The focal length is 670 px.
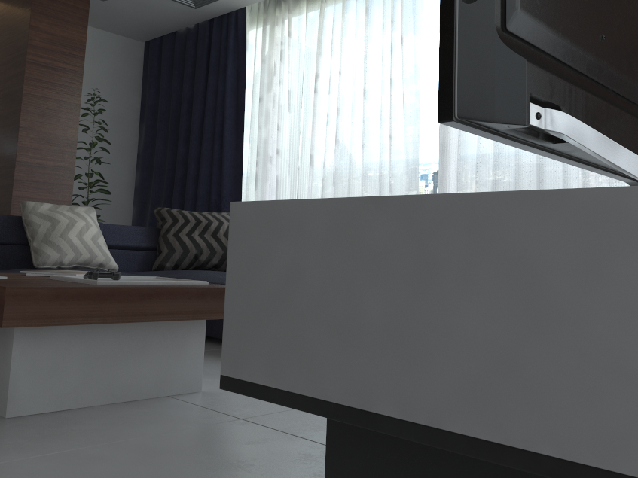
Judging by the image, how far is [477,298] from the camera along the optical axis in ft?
1.74

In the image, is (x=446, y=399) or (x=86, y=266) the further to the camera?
(x=86, y=266)

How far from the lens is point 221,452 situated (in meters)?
1.56

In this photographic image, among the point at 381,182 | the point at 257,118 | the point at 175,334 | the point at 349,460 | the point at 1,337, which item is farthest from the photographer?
the point at 257,118

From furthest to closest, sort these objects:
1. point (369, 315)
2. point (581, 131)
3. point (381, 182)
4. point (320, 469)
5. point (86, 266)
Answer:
point (381, 182)
point (86, 266)
point (320, 469)
point (581, 131)
point (369, 315)

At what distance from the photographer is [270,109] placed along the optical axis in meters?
5.41

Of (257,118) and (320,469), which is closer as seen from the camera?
(320,469)

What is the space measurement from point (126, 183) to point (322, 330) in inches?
243

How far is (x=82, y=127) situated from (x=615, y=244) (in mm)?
6236

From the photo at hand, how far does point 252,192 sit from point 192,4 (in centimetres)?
169

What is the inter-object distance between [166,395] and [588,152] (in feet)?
5.45

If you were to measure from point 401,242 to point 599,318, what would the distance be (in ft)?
0.56

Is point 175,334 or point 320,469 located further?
point 175,334

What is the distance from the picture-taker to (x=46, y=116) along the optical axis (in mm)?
4794

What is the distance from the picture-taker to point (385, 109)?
15.0 ft

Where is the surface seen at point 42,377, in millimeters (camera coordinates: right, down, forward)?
(-744, 371, 1811)

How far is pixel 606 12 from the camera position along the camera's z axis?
2.93ft

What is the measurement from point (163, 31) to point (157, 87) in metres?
0.55

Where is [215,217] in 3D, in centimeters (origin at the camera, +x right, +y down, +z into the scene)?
(-71, -15, 450)

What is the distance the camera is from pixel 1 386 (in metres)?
1.77

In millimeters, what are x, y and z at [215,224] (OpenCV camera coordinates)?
(-691, -96, 4446)

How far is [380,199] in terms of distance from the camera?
0.60m

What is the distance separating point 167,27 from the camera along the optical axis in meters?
6.08
